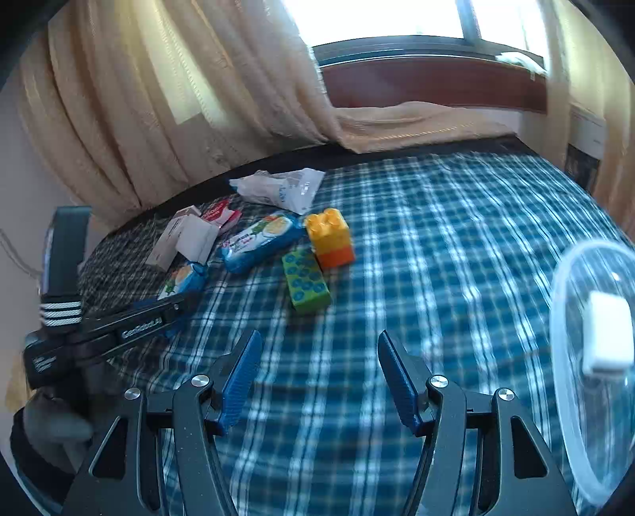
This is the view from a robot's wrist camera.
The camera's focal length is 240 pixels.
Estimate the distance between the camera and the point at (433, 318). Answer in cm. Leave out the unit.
15.7
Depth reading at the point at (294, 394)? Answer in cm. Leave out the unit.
14.9
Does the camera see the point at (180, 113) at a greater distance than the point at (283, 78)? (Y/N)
Y
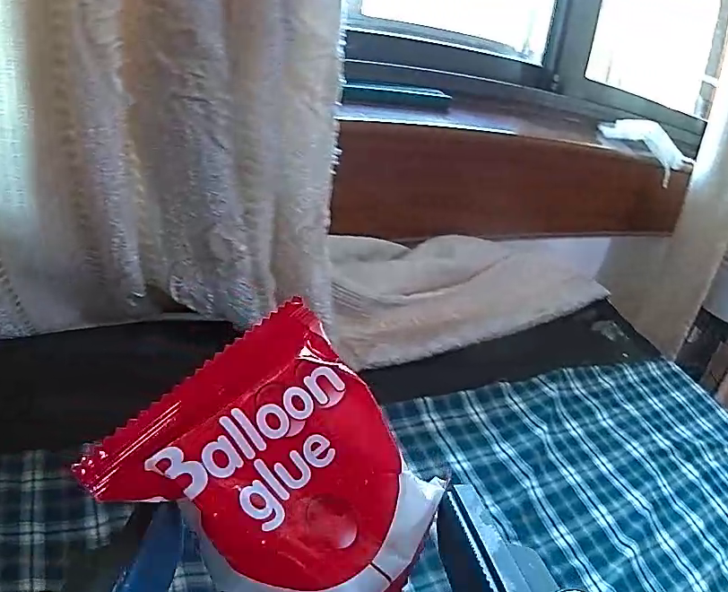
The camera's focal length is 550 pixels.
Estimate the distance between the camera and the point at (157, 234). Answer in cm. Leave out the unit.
29.2
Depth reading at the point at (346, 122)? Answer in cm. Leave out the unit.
41.0
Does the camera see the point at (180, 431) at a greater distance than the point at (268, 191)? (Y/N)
N
